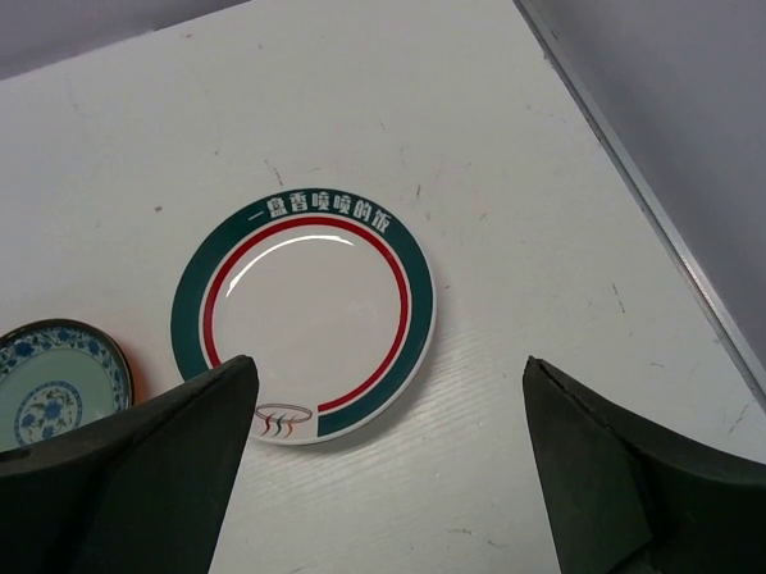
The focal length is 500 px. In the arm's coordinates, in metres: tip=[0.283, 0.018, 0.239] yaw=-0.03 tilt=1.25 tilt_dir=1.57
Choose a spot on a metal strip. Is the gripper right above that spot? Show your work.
Metal strip: pixel (666, 244)
Where the gripper would land: (431, 450)
Error right in the image ~ 0.191 m
Error up in the image ~ 0.160 m
Image right, in the arm's axes = (cos(yaw), sin(yaw)) = (cos(-0.03), sin(-0.03)) = (1.000, -0.030)
Image up, in the arm's axes = (-sin(yaw), cos(yaw)) = (0.030, 1.000)
Move = error right * image right + error up * image up = 0.191 * (1.000, -0.030) + 0.160 * (0.030, 1.000) = (0.196, 0.154) m
New position = tip + move = (0.283, 0.018) + (0.196, 0.154) = (0.479, 0.172) m
Length of the move = sqrt(0.196**2 + 0.154**2) = 0.249 m
Lined up (within 0.02 m)? 0.249 >= 0.02, so no
